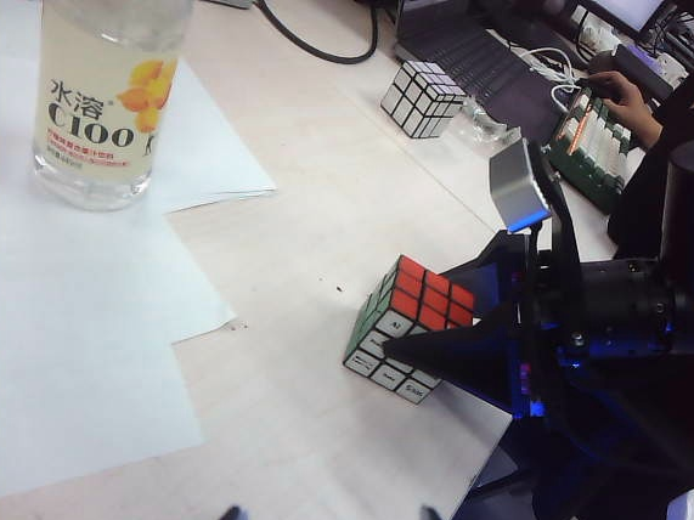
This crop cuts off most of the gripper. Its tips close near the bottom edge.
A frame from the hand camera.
1. Estimate the distance from the fingertips to the bottle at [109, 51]. Answer in inches.
~10.0 inches
